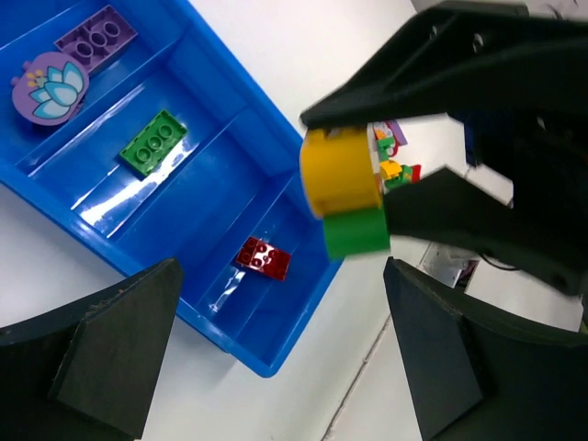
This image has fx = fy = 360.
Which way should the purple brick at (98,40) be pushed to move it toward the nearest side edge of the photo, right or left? left
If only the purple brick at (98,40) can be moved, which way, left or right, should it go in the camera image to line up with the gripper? right
